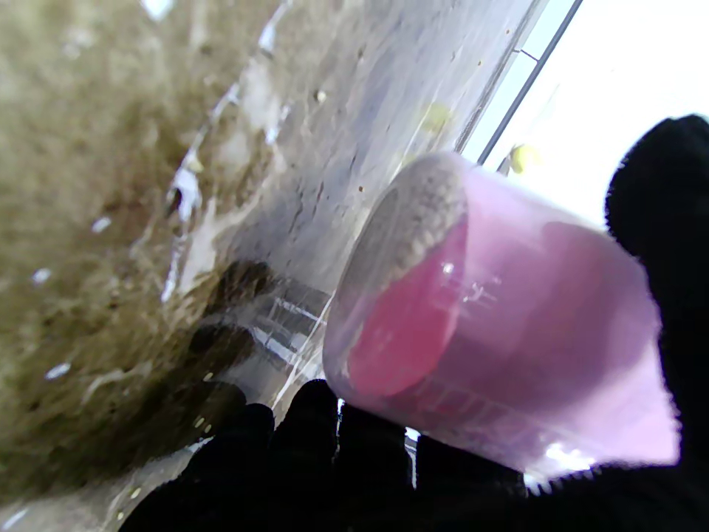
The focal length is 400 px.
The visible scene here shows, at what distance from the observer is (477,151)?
477mm

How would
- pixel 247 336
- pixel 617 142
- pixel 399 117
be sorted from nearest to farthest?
pixel 247 336, pixel 399 117, pixel 617 142

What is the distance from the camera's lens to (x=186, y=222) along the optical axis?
0.073 metres

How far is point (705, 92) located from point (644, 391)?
0.574 metres

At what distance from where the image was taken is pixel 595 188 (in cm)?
47.0

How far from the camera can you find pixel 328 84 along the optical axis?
3.65 inches

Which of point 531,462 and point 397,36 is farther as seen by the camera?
point 397,36

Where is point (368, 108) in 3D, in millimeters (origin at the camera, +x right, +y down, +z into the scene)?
(4, -48, 122)

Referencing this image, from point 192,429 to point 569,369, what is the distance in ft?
0.350

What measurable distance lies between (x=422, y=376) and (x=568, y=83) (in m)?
0.526

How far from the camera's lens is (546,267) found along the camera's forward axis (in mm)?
79

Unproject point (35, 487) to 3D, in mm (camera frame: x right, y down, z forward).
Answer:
(-56, 39, 72)

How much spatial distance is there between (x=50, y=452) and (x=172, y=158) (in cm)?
5.5

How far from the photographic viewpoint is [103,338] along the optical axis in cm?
6.8

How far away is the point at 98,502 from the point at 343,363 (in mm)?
67

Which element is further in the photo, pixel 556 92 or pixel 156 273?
pixel 556 92

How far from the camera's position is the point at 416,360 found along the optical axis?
0.082 m

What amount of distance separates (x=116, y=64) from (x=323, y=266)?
123 millimetres

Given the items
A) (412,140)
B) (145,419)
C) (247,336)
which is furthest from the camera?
(412,140)

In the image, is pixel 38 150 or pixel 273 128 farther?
pixel 273 128

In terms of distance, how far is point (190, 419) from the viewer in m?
0.119

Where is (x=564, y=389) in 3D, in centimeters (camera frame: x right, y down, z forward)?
(4.4, 2.6, 8.2)

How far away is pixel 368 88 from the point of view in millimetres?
114
